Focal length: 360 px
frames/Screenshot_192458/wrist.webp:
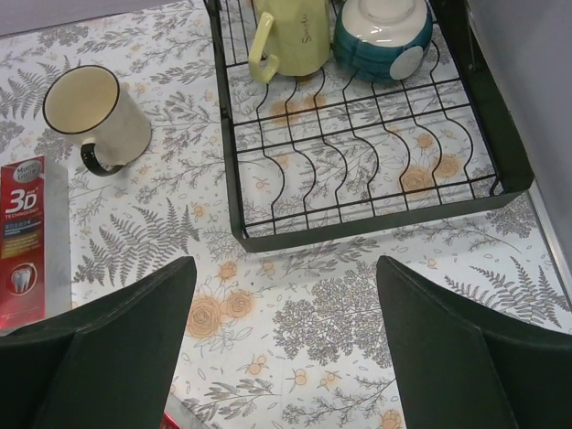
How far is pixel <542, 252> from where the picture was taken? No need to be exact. 37 centimetres
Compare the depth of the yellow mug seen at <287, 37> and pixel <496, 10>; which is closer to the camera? the yellow mug seen at <287, 37>
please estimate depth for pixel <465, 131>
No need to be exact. 41 centimetres
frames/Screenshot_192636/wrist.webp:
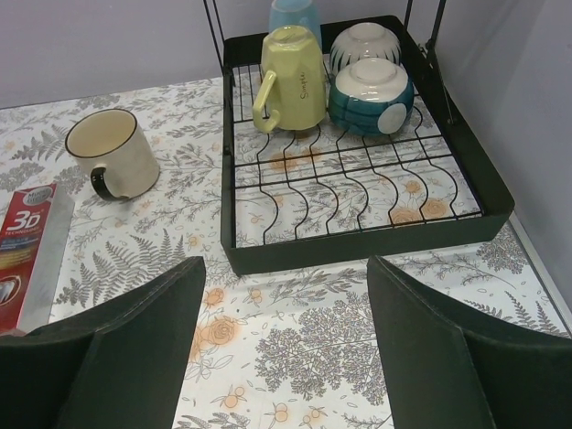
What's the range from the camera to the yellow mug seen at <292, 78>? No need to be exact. 44 centimetres
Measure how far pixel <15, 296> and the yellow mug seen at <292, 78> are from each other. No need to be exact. 39 centimetres
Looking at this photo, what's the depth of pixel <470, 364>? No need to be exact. 6 centimetres
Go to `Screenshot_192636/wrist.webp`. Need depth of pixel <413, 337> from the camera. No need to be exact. 9 centimetres
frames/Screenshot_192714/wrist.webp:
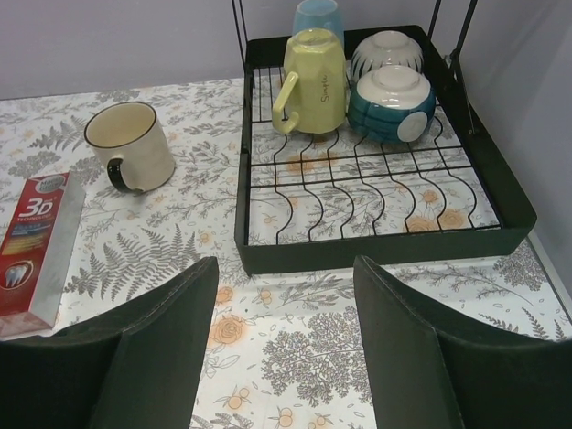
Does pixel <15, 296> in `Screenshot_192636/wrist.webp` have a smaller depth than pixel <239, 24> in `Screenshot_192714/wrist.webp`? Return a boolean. true
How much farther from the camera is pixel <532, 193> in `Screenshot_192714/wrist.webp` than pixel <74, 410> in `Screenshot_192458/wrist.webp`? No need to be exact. 38 centimetres
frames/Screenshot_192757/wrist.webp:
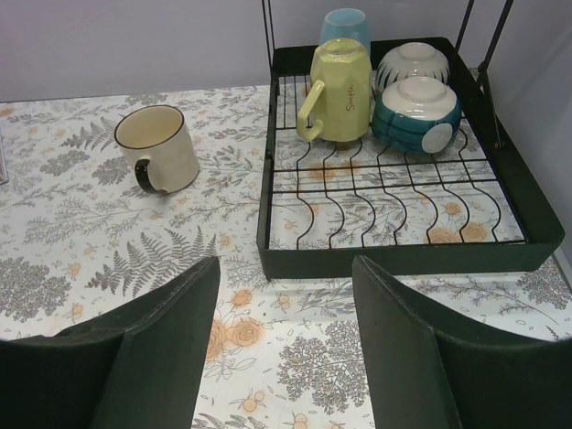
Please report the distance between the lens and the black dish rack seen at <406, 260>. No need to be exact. 34 centimetres
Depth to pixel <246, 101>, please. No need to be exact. 63 centimetres
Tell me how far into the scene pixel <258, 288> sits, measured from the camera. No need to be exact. 39 centimetres
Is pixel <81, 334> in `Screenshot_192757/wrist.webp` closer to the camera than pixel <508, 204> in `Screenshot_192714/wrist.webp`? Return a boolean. true
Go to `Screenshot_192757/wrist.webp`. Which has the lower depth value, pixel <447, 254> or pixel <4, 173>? pixel <447, 254>
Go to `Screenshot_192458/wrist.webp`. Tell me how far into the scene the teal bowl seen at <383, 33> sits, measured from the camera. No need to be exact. 38 centimetres
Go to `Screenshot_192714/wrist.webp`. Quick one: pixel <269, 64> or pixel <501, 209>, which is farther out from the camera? pixel <269, 64>
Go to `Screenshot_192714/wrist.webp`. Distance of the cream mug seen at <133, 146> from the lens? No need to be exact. 42 centimetres
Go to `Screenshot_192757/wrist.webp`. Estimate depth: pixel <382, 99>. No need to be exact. 47 centimetres
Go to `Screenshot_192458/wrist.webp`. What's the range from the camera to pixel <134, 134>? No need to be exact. 43 centimetres
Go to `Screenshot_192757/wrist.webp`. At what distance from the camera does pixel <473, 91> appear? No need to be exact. 49 centimetres
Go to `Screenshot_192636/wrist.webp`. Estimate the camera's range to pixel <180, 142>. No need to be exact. 55 centimetres
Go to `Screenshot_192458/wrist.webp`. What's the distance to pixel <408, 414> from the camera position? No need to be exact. 11 centimetres
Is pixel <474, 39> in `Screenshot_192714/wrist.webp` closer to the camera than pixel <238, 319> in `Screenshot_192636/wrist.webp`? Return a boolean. false
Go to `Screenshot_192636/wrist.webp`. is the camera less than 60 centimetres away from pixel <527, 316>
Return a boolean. true
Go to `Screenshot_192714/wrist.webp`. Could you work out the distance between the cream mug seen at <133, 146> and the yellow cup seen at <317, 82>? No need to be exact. 23 centimetres
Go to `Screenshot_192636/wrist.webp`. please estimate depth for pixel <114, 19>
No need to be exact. 57 centimetres
